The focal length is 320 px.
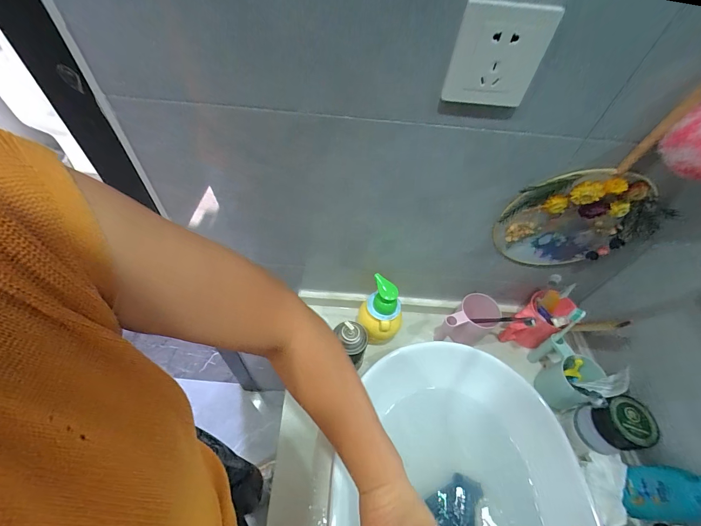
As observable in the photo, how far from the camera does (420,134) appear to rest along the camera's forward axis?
39.7 cm

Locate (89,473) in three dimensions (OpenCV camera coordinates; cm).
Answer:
(-14.0, 11.3, 17.0)

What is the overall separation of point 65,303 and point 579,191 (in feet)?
1.764

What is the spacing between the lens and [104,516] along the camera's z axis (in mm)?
181

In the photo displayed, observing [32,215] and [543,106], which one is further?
[543,106]

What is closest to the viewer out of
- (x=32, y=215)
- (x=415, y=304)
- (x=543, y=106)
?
(x=32, y=215)

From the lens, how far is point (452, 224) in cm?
55.0

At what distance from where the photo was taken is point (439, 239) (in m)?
0.579

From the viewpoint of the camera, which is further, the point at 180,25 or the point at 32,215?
the point at 180,25

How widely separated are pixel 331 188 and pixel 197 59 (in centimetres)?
24.6

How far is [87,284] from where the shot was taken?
0.547ft

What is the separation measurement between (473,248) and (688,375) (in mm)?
375

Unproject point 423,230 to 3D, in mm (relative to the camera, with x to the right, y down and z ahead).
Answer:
(133, -59, 579)

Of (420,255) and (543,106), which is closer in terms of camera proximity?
(543,106)

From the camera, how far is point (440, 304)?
2.244ft

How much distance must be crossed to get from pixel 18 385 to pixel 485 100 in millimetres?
431

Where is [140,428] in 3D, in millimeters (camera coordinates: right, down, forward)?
(-138, 109, 208)

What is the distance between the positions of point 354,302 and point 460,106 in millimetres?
442

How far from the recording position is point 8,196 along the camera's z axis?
0.466 ft

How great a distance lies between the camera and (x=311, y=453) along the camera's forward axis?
20.95 inches

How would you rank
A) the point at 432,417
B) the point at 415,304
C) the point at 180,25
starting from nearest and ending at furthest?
the point at 180,25 → the point at 432,417 → the point at 415,304

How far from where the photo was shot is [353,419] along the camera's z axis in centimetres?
31.9

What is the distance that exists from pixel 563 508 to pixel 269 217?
66.3 cm
